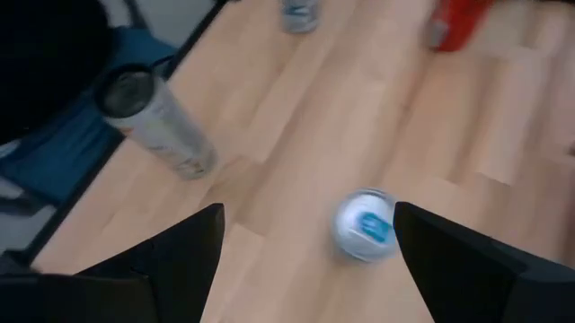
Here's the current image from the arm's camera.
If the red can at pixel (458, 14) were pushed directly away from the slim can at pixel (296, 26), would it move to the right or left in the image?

right

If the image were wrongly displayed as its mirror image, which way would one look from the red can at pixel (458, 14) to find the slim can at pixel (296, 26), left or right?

right

